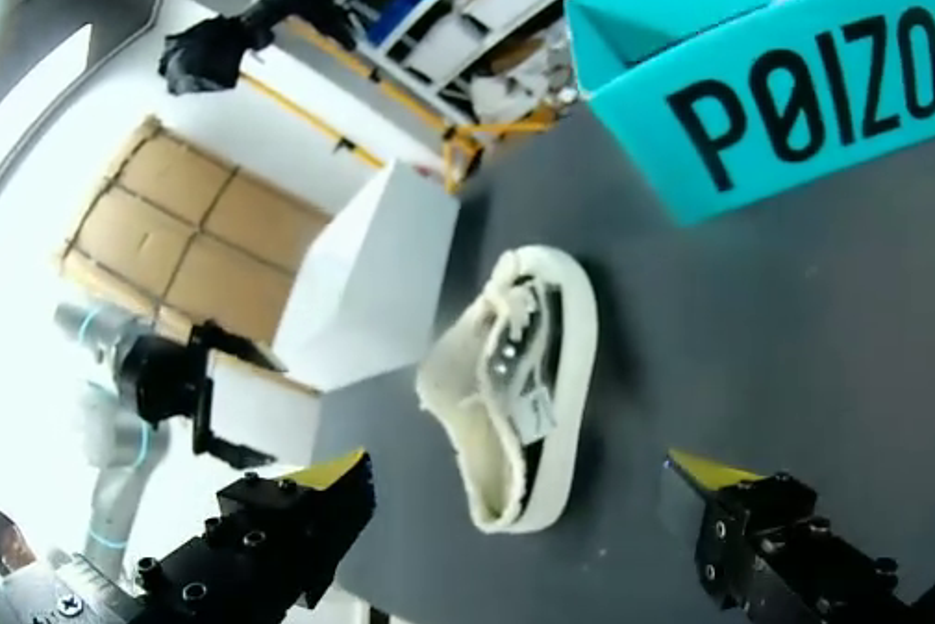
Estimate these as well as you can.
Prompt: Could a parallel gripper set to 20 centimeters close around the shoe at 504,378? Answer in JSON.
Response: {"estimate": true}

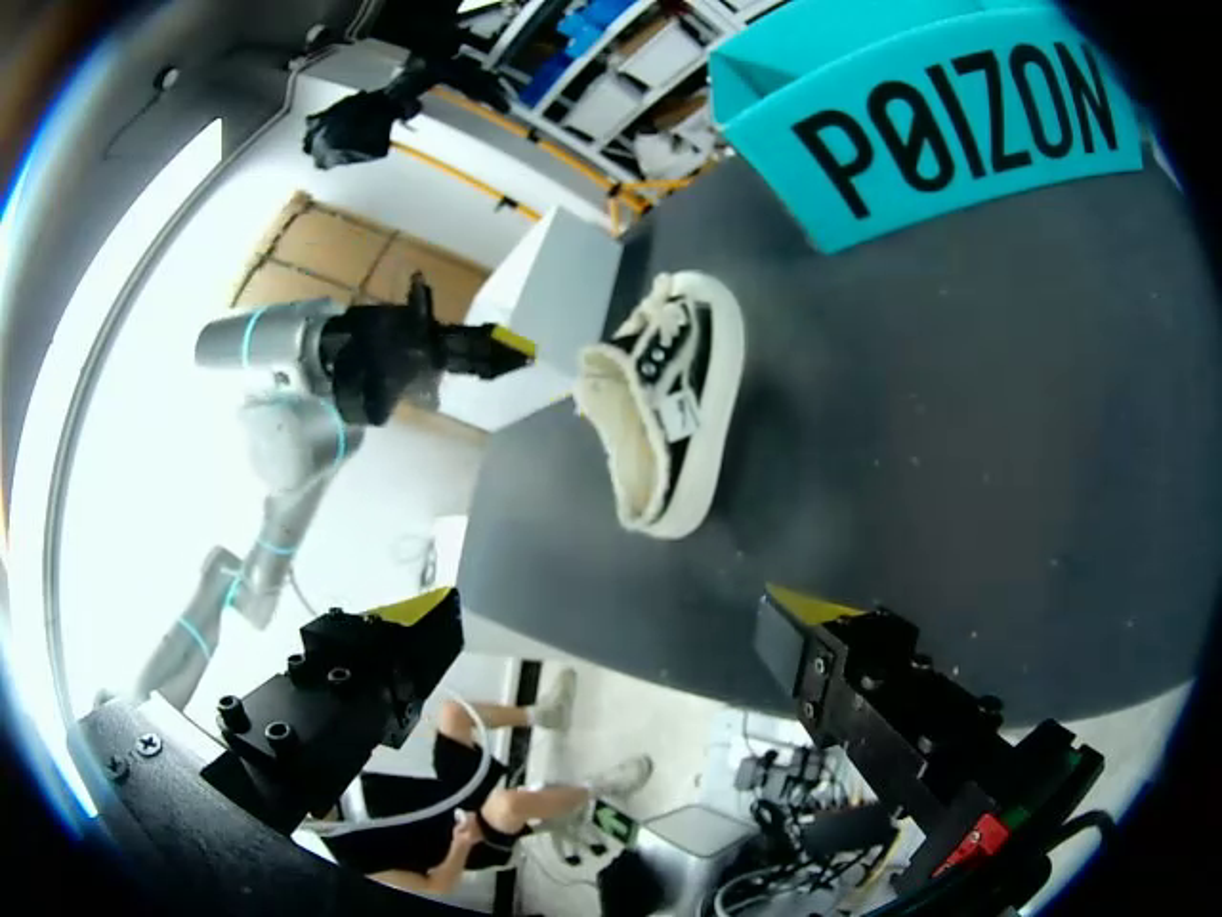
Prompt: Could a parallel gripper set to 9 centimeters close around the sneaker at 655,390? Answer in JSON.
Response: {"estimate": false}

